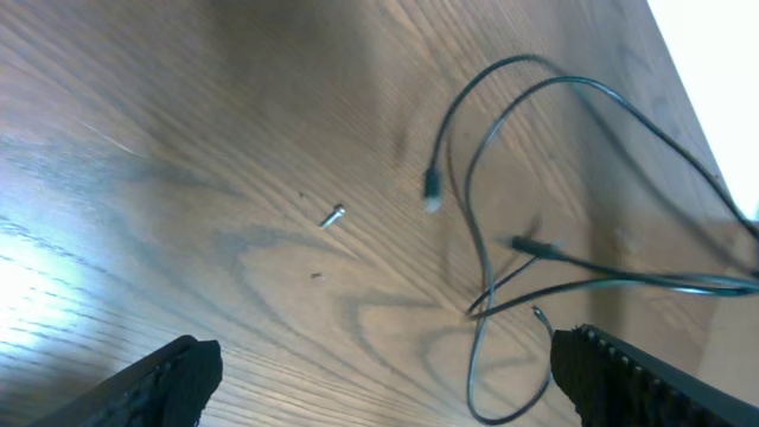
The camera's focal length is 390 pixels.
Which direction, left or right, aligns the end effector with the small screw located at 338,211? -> left
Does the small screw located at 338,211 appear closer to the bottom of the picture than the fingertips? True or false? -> false
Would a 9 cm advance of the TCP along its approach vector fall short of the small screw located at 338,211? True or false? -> true
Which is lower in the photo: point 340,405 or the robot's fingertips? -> point 340,405
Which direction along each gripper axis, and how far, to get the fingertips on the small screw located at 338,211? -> 3.4 cm to the left, 6.0 cm down and 20.5 cm forward
